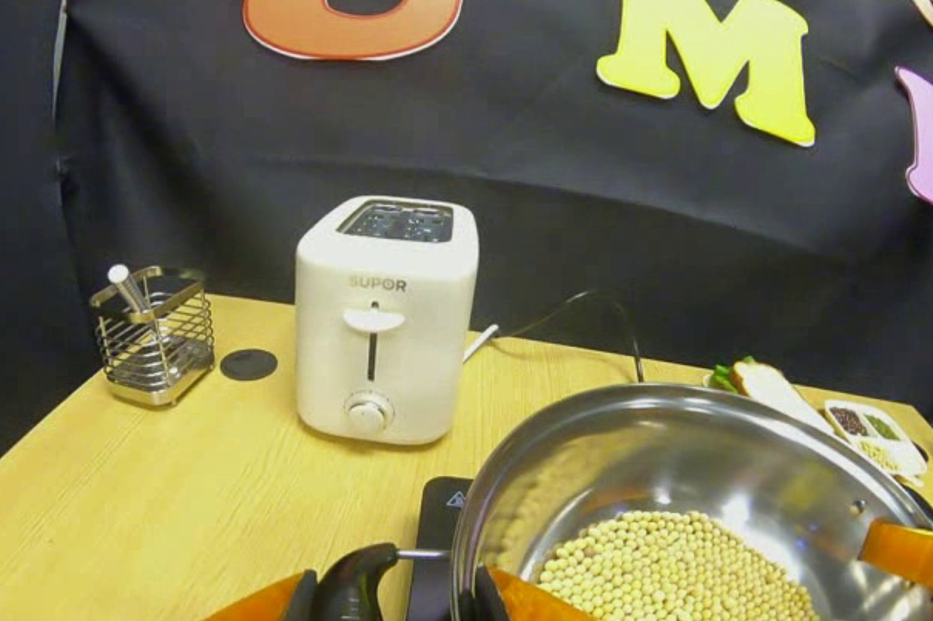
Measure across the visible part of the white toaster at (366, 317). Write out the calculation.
True size ≈ 11.3 cm
Edge pixels: (296, 310), (468, 328)
Size in pixels = √((468 − 296)² + (328 − 310)²) = 173 px
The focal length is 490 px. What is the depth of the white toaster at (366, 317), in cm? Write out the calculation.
Depth = focal length × true size / size in pixels = 490 × 11.3 / 173 = 32.0 cm
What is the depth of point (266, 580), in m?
0.246
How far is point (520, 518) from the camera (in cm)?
21.0
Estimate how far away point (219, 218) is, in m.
0.617
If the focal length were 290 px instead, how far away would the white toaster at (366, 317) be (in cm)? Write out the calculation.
Depth = focal length × true size / size in pixels = 290 × 11.3 / 173 = 18.9 cm
